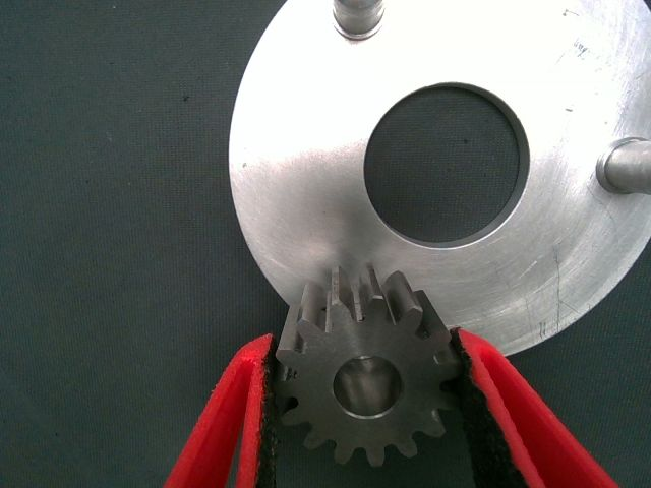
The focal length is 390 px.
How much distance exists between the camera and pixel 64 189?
0.139 metres

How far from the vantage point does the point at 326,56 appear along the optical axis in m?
0.118

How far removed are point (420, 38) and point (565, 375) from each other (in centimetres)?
12.9

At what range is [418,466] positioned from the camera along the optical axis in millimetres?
157

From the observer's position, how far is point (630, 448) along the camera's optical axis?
0.150 metres

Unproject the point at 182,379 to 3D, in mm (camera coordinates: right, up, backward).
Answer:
(-58, -51, -155)

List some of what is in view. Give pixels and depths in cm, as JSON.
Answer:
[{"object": "silver disc", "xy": [296, 215], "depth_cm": 13.1}]

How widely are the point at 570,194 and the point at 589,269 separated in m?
0.027

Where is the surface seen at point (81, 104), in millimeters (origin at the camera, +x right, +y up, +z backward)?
(-84, 50, -132)

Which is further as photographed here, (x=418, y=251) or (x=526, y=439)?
(x=418, y=251)

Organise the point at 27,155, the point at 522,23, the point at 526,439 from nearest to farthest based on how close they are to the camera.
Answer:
1. the point at 526,439
2. the point at 522,23
3. the point at 27,155

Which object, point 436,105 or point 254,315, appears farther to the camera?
point 254,315

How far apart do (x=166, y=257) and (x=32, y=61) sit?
0.078m

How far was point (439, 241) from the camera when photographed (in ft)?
0.445

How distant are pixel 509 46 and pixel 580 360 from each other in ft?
0.366

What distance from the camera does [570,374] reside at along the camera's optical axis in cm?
14.4

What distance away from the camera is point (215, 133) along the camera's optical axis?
0.131m

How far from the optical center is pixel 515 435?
0.213 feet
